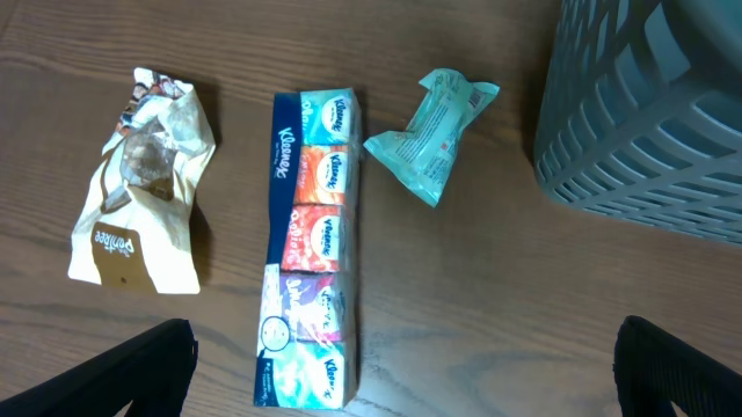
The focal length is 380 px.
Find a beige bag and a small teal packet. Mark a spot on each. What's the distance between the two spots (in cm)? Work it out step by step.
Beige bag: at (130, 233), depth ≈ 33.5 cm
Small teal packet: at (415, 151), depth ≈ 33.6 cm
Gap across the image ≈ 26.6 cm
Depth gap = 33.6 − 33.5 = 0.1 cm
Total distance = √(gap across the image² + depth gap²) = √(26.6² + 0.1²) = 26.6 cm
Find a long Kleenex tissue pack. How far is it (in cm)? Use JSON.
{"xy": [305, 370], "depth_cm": 29.1}
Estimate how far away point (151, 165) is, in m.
0.356
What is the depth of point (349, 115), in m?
0.329
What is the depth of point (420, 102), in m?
0.383
